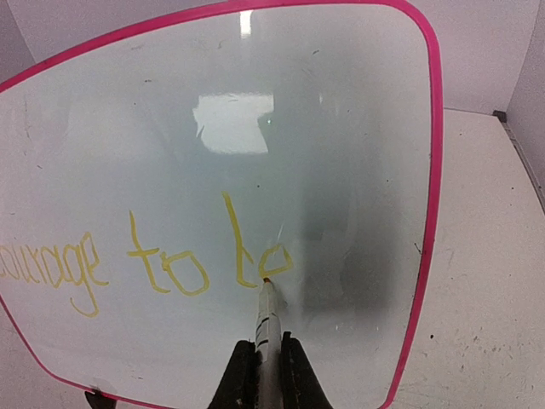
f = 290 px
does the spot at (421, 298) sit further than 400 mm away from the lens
Nope.
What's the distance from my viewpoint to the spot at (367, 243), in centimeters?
Maybe 13.7 cm.
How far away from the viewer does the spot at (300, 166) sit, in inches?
The depth is 5.1 in.
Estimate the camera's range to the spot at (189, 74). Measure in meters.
Somewhere near 0.119 m.
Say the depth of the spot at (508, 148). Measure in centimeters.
The depth is 37.2 cm.
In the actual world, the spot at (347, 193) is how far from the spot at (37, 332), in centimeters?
~29.3 cm
